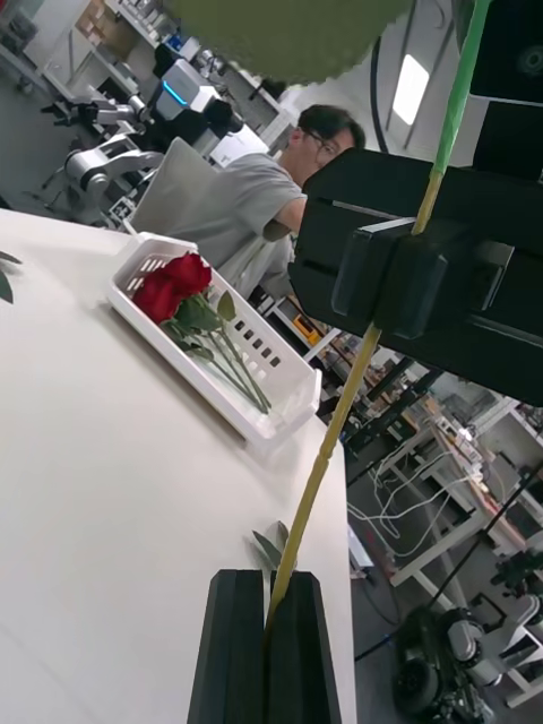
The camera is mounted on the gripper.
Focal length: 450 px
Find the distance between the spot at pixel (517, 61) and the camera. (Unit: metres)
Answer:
It's 0.14 m away.
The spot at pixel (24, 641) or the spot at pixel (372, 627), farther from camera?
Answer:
Probably the spot at pixel (372, 627).
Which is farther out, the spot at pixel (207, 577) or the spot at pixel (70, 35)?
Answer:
Probably the spot at pixel (70, 35).
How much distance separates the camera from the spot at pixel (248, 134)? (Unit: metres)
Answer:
Its depth is about 2.96 m.
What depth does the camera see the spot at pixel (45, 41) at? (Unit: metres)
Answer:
The spot at pixel (45, 41) sits about 5.03 m away.
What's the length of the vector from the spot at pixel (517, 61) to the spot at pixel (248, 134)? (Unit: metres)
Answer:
approx 3.17 m
